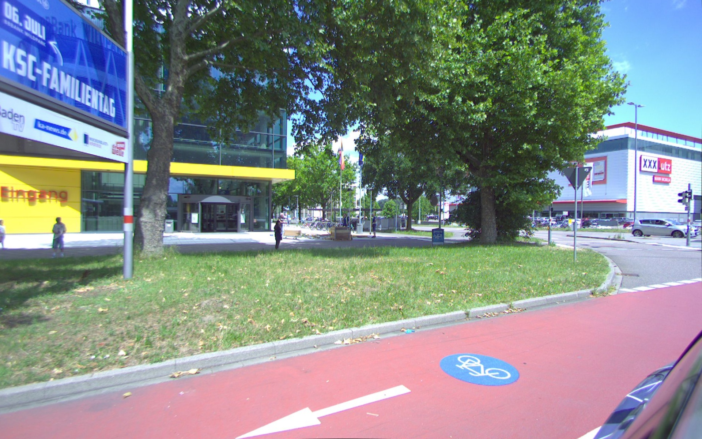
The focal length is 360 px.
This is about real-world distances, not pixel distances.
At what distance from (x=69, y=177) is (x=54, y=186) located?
99cm

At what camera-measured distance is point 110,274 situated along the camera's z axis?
759 cm

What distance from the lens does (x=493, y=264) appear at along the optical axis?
9208 millimetres

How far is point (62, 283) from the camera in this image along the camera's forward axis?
6.53 meters

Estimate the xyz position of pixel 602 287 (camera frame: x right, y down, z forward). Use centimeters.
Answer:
(514, 139, 728)

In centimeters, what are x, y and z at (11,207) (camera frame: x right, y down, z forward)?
(-2157, -47, 2340)

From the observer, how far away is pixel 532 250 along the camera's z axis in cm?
1341

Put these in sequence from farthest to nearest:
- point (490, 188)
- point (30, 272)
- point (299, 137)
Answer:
point (490, 188) → point (299, 137) → point (30, 272)

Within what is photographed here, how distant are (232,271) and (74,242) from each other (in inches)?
675

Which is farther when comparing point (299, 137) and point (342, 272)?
point (299, 137)

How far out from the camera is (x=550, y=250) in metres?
13.9

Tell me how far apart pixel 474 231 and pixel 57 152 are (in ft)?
56.1

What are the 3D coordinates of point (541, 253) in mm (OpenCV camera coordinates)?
(6686, 1265, 12444)

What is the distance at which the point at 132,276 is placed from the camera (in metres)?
7.32

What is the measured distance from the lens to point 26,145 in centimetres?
642

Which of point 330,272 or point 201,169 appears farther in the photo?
point 201,169

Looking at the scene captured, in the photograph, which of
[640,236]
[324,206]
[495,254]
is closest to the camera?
[495,254]

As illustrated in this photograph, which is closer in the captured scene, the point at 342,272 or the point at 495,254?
the point at 342,272

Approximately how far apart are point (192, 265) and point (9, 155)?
3.97m

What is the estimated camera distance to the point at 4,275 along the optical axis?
25.3 ft

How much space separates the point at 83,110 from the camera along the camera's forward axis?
5.74 metres

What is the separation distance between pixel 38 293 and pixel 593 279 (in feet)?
34.3

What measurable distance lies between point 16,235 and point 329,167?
46.2 metres
